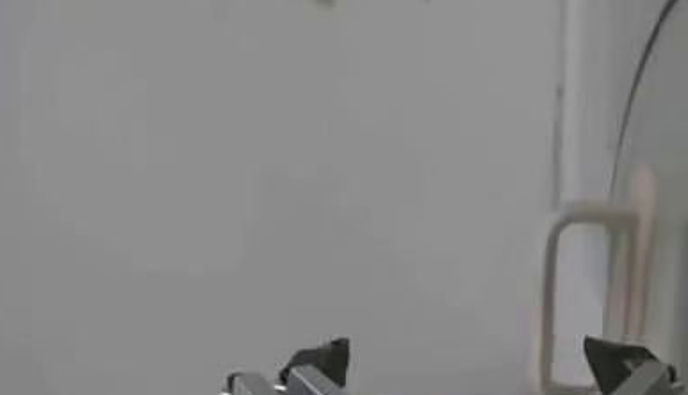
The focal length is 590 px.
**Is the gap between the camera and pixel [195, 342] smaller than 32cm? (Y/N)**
N

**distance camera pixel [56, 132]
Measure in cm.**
About 72.0cm

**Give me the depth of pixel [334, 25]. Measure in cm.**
About 64.5cm

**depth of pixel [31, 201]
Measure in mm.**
About 733mm

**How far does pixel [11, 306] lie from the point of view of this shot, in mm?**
About 749mm

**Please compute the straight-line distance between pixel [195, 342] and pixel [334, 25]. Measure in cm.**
About 39.3cm

